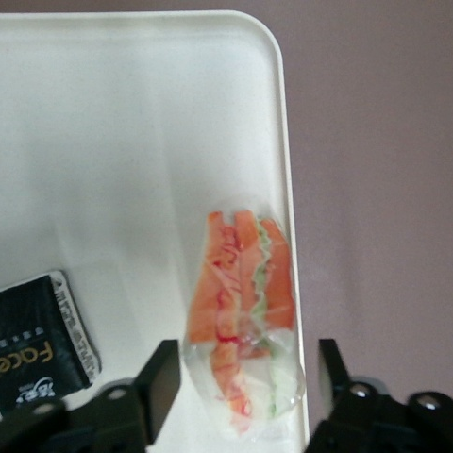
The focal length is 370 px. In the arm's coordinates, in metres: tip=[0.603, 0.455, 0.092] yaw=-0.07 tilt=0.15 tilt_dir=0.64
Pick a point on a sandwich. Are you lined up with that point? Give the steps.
Sandwich: at (243, 311)
Going straight down, the gripper lands at: (250, 342)
Offset right in the picture: about -0.003 m
Offset up in the picture: about 0.012 m
Picture right, in the arm's axes = (cos(yaw), sin(yaw)) = (cos(-0.07), sin(-0.07)) = (0.998, -0.070)
Picture up, in the arm's axes = (-sin(yaw), cos(yaw)) = (0.070, 0.998)
Move = offset right * picture right + offset up * picture up = -0.003 * (0.998, -0.070) + 0.012 * (0.070, 0.998) = (-0.002, 0.012) m
Target = tip + move = (0.603, 0.455) + (-0.002, 0.012) = (0.601, 0.467) m
Distance to move = sqrt((-0.002)^2 + 0.012^2) = 0.012 m
Lined up (within 0.02 m)? 0.012 < 0.02, so yes
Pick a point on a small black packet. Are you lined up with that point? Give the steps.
Small black packet: at (30, 344)
Going straight down, the gripper lands at: (250, 342)
Offset right in the picture: about -0.125 m
Offset up in the picture: about -0.015 m
Picture right, in the arm's axes = (cos(yaw), sin(yaw)) = (cos(-0.07), sin(-0.07)) = (0.998, -0.070)
Picture up, in the arm's axes = (-sin(yaw), cos(yaw)) = (0.070, 0.998)
Move = offset right * picture right + offset up * picture up = -0.125 * (0.998, -0.070) + (-0.015) * (0.070, 0.998) = (-0.126, -0.006) m
Target = tip + move = (0.603, 0.455) + (-0.126, -0.006) = (0.477, 0.449) m
Distance to move = sqrt((-0.126)^2 + (-0.006)^2) = 0.126 m
Lined up (within 0.02 m)? 0.126 >= 0.02, so no
